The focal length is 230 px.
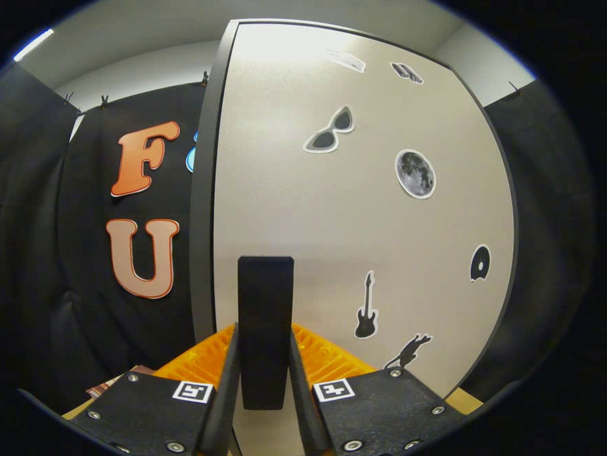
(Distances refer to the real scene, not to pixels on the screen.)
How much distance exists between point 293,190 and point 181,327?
64.9 centimetres

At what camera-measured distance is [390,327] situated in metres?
0.138

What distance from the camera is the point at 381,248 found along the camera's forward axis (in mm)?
139

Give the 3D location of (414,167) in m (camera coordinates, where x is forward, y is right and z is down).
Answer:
(0.147, 0.084, -0.050)

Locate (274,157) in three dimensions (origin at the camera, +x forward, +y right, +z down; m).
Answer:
(0.135, -0.017, -0.051)

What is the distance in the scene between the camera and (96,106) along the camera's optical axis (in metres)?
0.532

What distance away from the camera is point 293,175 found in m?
0.136

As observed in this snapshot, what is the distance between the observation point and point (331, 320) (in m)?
0.132

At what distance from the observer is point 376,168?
0.467ft

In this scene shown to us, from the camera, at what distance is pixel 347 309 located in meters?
0.134

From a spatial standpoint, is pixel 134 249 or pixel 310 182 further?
pixel 134 249

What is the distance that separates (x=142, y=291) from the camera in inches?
20.88

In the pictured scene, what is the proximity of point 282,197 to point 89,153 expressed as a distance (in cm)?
92.2

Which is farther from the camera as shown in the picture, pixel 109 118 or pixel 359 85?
pixel 109 118

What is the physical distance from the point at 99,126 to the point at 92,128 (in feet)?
0.158

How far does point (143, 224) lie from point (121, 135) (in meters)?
0.425
